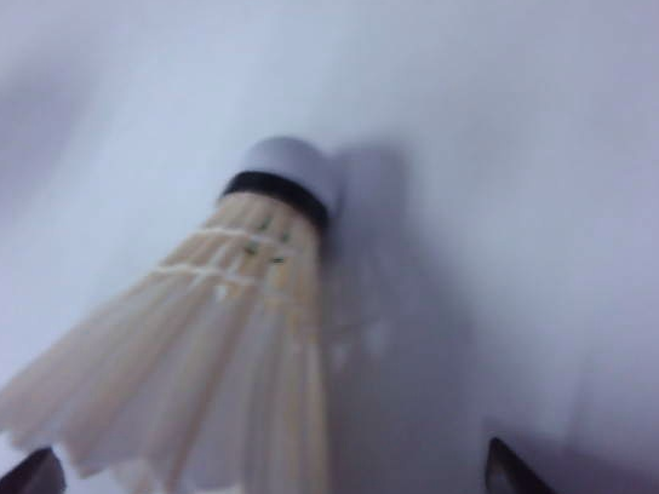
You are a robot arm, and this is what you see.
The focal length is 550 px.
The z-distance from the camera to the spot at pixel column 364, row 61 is 6 inches.
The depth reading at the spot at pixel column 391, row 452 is 5 inches.
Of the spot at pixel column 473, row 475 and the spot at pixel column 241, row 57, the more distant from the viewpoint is the spot at pixel column 241, row 57.
